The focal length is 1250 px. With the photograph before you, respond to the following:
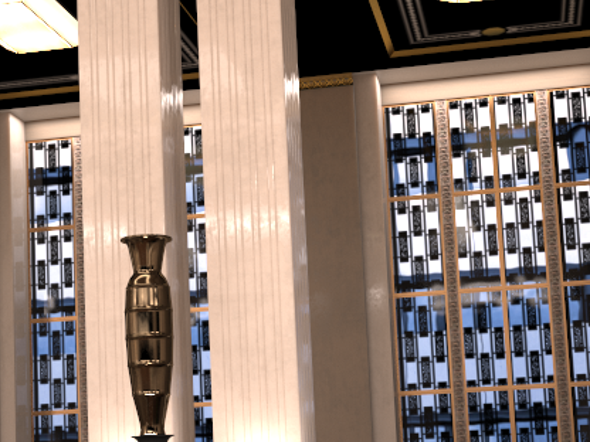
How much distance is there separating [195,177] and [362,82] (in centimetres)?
277

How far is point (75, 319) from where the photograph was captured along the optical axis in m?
17.9

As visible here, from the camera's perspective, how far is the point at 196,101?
58.9 feet

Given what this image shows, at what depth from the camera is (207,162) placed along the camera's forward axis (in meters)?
10.1

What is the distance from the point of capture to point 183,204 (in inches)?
423

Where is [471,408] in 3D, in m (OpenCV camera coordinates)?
(2.36, 2.52, 16.61)

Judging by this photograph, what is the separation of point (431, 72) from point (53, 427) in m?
7.28

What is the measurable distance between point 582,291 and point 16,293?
7.83 metres

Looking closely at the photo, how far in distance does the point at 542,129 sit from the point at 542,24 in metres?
1.67

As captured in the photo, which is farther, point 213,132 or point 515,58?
point 515,58

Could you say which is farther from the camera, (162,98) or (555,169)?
(555,169)

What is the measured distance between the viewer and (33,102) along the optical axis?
58.1 ft

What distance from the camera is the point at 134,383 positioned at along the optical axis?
8512mm

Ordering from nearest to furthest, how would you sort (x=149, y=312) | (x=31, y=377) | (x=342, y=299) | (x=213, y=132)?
1. (x=149, y=312)
2. (x=213, y=132)
3. (x=342, y=299)
4. (x=31, y=377)

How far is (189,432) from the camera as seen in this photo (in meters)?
10.3

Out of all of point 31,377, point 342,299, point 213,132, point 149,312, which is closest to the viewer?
point 149,312

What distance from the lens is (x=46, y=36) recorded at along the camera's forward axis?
1491cm

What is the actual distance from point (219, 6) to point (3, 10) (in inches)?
179

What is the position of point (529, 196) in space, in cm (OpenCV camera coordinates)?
(316, -32, 1699)

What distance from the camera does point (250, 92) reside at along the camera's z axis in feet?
33.4

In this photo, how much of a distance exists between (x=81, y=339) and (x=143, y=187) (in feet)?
26.4

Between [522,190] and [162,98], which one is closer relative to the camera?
[162,98]

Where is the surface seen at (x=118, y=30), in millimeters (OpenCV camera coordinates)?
(-1469, -1577, 10492)
